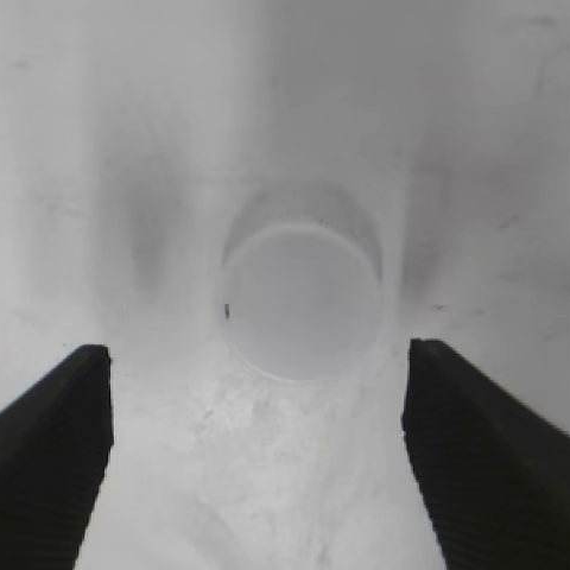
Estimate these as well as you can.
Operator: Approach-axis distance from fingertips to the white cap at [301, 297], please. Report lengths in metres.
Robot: roughly 0.027 m
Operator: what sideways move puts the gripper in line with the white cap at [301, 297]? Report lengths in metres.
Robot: 0.011 m to the right
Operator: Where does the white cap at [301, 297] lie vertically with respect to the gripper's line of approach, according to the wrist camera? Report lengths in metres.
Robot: 0.006 m up
